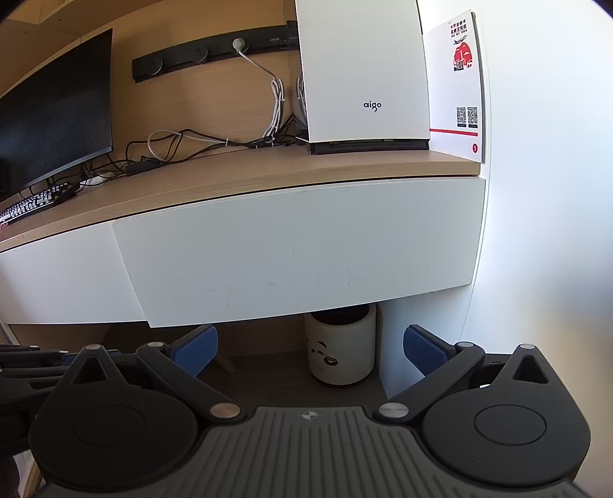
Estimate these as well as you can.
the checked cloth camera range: Not in the image.
sensor-to-white computer case distance: 38.8 centimeters.
sensor-to-spot at column 288, row 200 distance: 31.2 centimeters.
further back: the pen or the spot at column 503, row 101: Not in the image.
3D distance between the spot at column 281, row 43 and the spot at column 380, row 91: 48.7 centimeters.
